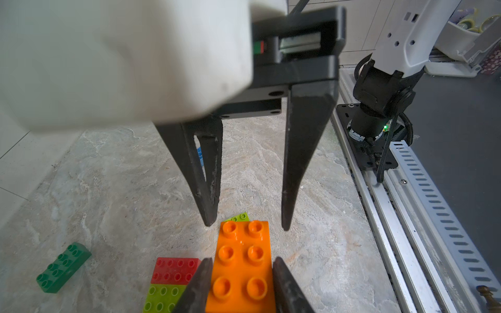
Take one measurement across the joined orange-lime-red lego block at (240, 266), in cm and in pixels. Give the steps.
Actual span: about 2.8 cm
Endpoints: (213, 266), (271, 266)
Apparent span = 271 - 213 = 58 px
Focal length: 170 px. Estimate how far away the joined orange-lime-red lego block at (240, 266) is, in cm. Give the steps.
Distance from the camera = focal length * actual span / apparent span = 170 * 2.8 / 58 = 8.2 cm
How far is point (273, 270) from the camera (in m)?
0.087
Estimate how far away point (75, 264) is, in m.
0.287
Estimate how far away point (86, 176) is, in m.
0.411
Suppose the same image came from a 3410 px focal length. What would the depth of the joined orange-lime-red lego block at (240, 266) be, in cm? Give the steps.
Distance from the camera = focal length * actual span / apparent span = 3410 * 2.8 / 58 = 164.6 cm
